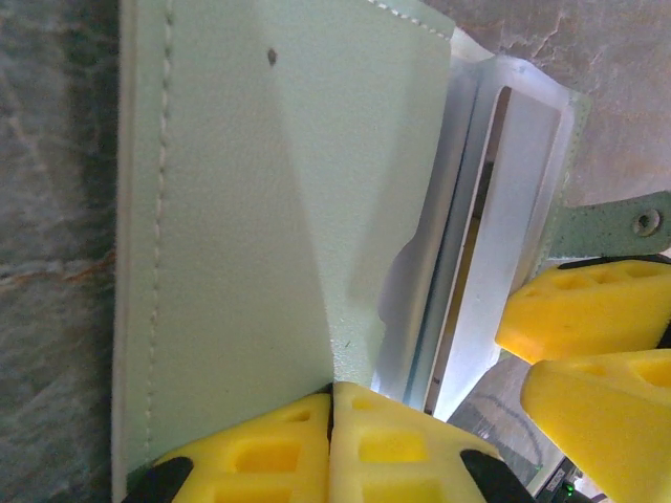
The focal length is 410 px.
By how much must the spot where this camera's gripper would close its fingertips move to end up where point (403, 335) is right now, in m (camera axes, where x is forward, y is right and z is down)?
(0.007, 0.016, -0.014)

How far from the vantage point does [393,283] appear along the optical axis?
94 mm

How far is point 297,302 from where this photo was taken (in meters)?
0.072

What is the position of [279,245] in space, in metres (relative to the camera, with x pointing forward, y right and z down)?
(0.065, -0.008, -0.001)

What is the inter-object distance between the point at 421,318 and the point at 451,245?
0.019 meters

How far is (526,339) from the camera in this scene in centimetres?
14.1

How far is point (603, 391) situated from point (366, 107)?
8.6 cm

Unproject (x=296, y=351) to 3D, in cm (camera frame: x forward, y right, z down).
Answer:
(7.6, -0.6, 1.8)

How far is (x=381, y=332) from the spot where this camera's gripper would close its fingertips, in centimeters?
1.9

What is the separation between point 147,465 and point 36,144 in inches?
1.87

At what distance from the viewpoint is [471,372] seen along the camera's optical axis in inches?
5.03

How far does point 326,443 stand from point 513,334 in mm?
99

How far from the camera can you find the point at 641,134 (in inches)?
9.63

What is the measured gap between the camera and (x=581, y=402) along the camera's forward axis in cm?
10.1

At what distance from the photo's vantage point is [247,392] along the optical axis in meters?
0.071

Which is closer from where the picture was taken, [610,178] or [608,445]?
[608,445]

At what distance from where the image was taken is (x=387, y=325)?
3.83 inches

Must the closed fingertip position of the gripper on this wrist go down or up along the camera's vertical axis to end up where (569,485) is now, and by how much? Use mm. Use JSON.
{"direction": "down", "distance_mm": 202}

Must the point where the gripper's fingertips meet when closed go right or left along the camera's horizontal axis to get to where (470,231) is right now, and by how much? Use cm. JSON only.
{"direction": "right", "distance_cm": 3.2}

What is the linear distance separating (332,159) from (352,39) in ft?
0.059

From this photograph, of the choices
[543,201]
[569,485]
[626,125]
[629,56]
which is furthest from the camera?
[569,485]

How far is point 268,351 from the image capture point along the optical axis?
0.231 feet

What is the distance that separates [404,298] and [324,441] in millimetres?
41

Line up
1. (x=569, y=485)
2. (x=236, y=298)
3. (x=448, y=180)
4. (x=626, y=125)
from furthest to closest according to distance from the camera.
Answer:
1. (x=569, y=485)
2. (x=626, y=125)
3. (x=448, y=180)
4. (x=236, y=298)

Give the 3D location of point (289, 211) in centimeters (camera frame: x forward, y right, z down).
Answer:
(6.4, -0.6, -0.6)

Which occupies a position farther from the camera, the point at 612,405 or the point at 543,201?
the point at 543,201

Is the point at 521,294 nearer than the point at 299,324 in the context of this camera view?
No
